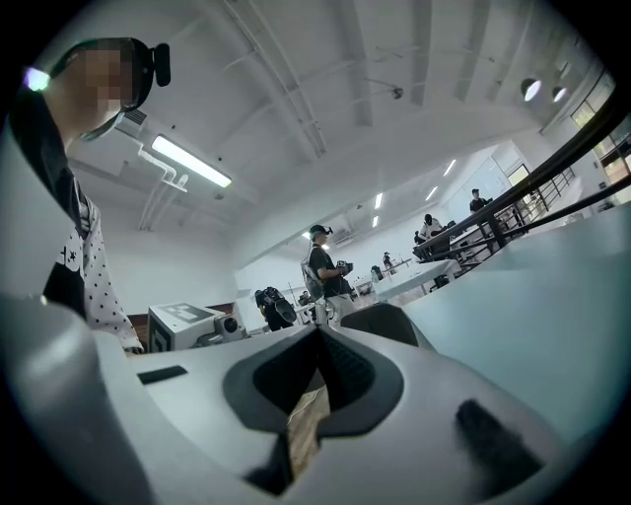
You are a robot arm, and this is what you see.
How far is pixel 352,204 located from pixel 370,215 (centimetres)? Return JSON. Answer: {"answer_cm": 300.2}
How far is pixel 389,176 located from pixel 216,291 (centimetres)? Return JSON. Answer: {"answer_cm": 402.0}
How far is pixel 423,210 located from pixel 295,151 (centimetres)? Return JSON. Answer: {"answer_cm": 492.8}
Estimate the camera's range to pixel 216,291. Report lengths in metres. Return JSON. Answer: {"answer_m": 2.601}
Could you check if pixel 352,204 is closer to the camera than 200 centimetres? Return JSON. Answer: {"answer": false}
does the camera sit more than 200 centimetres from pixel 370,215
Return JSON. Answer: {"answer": true}
